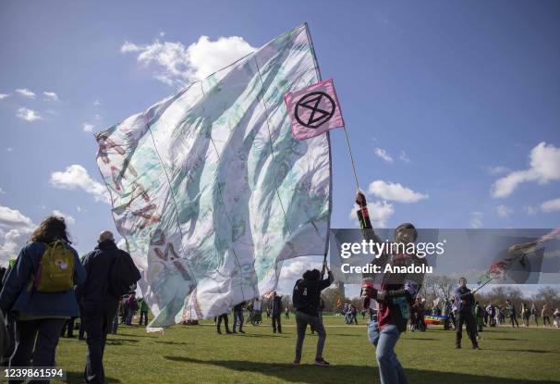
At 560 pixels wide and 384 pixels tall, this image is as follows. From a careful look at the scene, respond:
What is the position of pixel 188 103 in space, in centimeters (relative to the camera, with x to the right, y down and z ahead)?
(-253, -247, 1245)

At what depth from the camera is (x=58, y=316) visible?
599 centimetres

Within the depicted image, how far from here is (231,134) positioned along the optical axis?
1169 centimetres

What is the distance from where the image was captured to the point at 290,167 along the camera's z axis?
10.9m

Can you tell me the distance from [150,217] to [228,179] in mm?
2297

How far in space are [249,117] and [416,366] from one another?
7562 millimetres

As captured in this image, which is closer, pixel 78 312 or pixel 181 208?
pixel 78 312

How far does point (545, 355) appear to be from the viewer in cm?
1392

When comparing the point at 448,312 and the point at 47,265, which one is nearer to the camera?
the point at 47,265

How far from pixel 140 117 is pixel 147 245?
376cm

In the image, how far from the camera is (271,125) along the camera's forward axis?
37.4 feet

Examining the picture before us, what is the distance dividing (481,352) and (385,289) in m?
11.3

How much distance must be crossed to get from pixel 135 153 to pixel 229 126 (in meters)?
2.74

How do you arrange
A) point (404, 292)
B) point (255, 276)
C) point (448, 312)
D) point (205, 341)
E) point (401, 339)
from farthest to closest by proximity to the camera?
point (448, 312) → point (401, 339) → point (205, 341) → point (255, 276) → point (404, 292)

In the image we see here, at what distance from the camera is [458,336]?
1628 centimetres

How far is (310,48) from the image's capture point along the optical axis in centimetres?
1171

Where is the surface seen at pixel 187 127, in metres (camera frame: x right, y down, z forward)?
(-2.53, -1.76, 12.17)

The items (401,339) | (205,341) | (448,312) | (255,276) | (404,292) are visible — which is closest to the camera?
(404,292)

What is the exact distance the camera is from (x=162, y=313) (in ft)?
34.8

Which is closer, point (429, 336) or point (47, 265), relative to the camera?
point (47, 265)

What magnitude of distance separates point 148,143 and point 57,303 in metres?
6.91

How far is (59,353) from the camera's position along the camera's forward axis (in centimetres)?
1190

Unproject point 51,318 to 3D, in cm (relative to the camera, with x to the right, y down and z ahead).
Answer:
(-307, 170, 600)
